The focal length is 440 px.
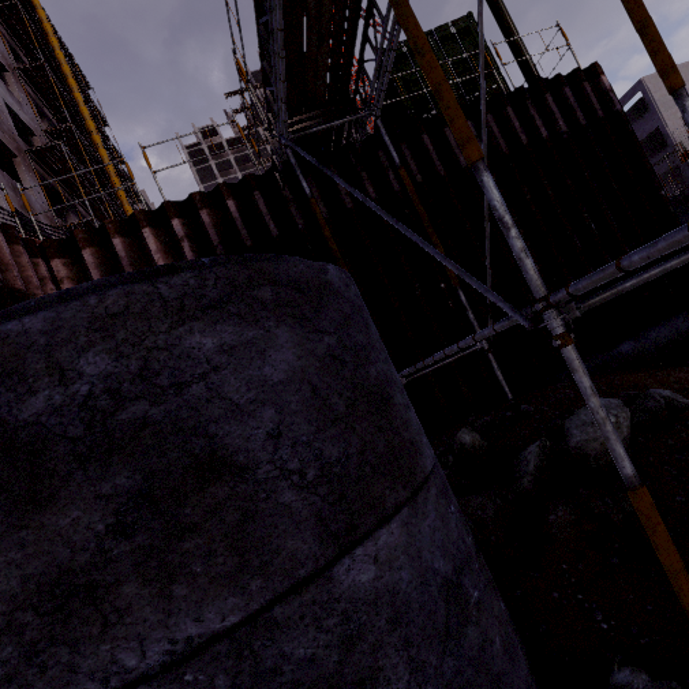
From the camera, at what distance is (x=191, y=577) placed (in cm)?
176

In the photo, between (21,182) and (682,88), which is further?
(21,182)

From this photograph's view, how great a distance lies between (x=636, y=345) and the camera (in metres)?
7.66

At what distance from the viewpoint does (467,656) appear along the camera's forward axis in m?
2.18

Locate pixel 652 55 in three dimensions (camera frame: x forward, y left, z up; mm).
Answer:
(2710, -1954, 1823)

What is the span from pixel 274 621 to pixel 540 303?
2.00 meters

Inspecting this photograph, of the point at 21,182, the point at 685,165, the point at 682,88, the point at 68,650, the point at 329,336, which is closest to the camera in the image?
the point at 68,650

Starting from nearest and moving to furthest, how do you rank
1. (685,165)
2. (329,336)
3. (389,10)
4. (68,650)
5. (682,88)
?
(68,650), (329,336), (682,88), (389,10), (685,165)

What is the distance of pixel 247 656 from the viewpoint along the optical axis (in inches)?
68.2

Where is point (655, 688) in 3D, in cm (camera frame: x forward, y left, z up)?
(243, -191, -211)

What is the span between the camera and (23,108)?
25.7m

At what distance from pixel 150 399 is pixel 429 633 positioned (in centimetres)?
174

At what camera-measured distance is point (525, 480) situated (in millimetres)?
4691

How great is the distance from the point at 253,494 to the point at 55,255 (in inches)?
295

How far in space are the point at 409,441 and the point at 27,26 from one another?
36.0 m

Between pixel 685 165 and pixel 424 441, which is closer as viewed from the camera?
pixel 424 441

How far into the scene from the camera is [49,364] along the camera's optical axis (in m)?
1.85

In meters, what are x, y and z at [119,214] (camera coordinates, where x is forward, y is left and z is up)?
(29.29, 14.12, 8.10)

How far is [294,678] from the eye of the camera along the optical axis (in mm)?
1757

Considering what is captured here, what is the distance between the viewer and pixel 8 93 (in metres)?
24.3

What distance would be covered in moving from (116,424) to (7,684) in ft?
3.40

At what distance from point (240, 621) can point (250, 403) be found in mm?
897

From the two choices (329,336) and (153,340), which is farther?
(329,336)
